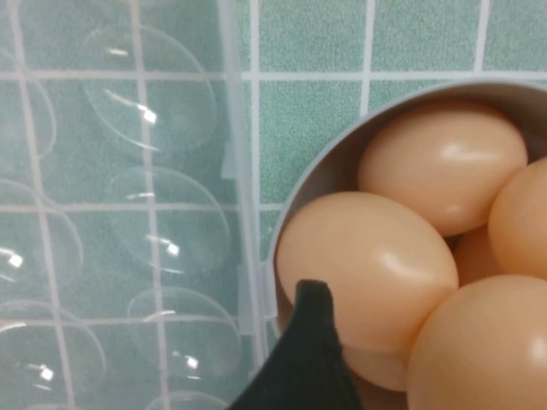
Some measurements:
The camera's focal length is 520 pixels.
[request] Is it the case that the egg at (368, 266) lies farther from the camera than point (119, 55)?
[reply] no
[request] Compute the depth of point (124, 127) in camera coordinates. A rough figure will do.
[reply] 18 centimetres
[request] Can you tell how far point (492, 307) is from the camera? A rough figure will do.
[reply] 13 centimetres
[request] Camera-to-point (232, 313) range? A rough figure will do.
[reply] 20 centimetres
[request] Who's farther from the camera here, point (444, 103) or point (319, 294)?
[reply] point (444, 103)
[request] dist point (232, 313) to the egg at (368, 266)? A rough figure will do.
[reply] 8 centimetres
